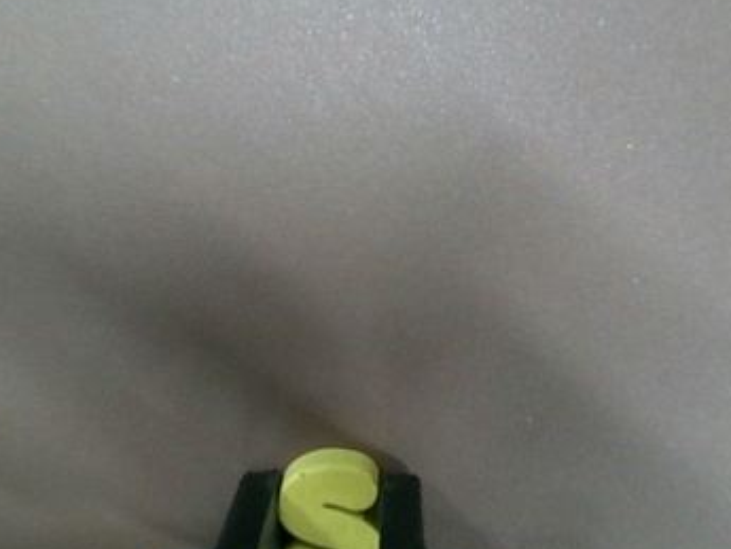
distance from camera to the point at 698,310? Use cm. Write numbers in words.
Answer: sixteen centimetres
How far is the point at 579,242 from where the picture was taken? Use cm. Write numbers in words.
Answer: fifteen centimetres
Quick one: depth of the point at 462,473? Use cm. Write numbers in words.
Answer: sixteen centimetres
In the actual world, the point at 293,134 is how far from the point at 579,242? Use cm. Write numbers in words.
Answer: six centimetres
